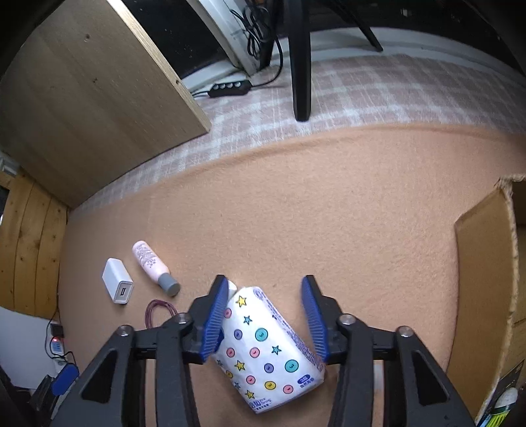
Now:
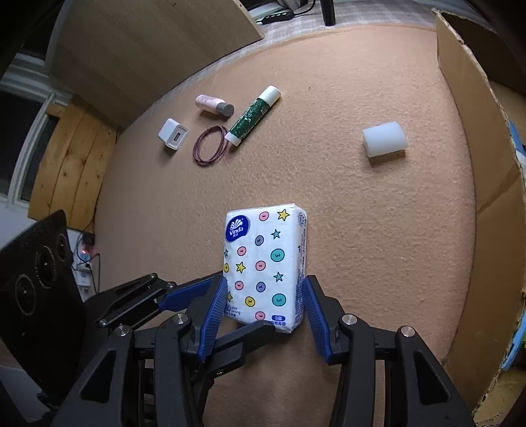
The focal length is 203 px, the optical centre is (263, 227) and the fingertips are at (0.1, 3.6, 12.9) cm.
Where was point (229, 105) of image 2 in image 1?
[174, 284]
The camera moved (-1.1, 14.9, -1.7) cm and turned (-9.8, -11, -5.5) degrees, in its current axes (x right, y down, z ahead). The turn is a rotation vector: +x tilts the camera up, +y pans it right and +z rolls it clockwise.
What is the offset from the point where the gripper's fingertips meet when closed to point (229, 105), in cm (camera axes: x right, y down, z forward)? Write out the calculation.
In image 1: (174, 284)
Lens distortion: too large to triangulate
Depth ≈ 19.2 cm
Right of the camera ≈ -3.7 cm
Down from the camera ≈ -13.5 cm
From the fingertips = (right, down, depth) - fingertips = (-3.7, -13.5, 19.2) - (0.1, 3.6, 12.9) = (-3.8, -17.1, 6.3) cm
Between the fingers? no
